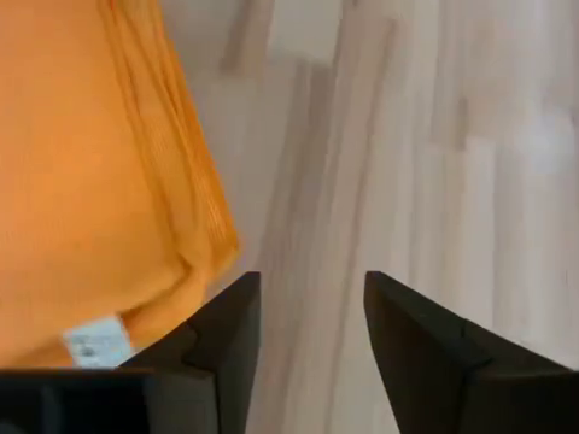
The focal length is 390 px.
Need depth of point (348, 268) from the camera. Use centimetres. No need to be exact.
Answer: ~21 centimetres
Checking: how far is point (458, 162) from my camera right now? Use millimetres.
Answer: ~250 millimetres
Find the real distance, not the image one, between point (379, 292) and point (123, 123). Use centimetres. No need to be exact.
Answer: ~16 centimetres
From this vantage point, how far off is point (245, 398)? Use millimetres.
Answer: ~82 millimetres
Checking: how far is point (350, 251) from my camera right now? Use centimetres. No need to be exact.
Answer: ~22 centimetres
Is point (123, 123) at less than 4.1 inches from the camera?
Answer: No
